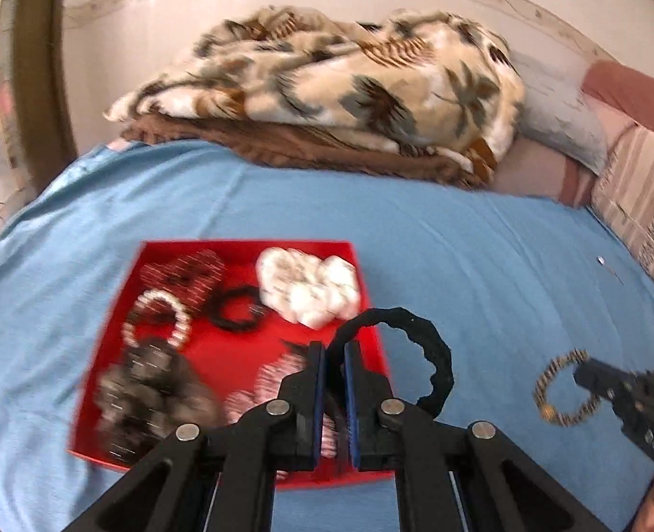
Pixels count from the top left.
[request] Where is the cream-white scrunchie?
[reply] It is in the red tray, near the back right corner.
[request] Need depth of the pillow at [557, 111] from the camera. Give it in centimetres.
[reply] As far as I can tell, the pillow at [557, 111] is 45.4 cm from the camera.
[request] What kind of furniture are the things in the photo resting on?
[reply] They are resting on what looks like a bed covered with a blue sheet.
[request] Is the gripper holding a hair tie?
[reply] Yes, a black hair tie is held between its jaws.
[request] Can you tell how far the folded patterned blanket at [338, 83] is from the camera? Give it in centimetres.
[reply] The folded patterned blanket at [338, 83] lies at roughly 44.0 cm from the camera.
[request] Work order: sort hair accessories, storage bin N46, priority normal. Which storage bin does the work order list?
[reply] Bin N46
